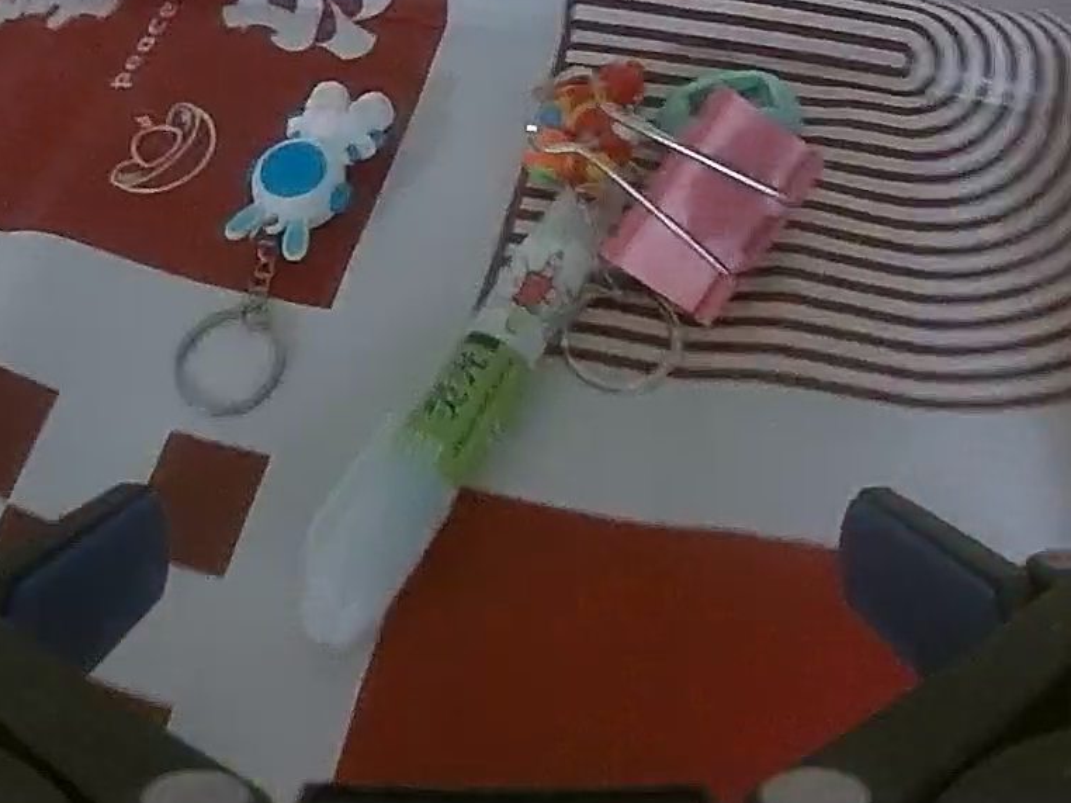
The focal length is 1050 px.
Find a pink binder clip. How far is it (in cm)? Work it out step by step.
Location: (707, 215)
Edge pixels: (629, 273), (748, 103)
Size in the image = sqrt((748 - 629)^2 + (273 - 103)^2) = 208 px
Physical size ≈ 4.9 cm
Depth = focal length * physical size / size in the image = 1050 * 4.9 / 208 = 24.7 cm
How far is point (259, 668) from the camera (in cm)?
21.4
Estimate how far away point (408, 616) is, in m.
0.219
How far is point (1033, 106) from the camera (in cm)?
28.3
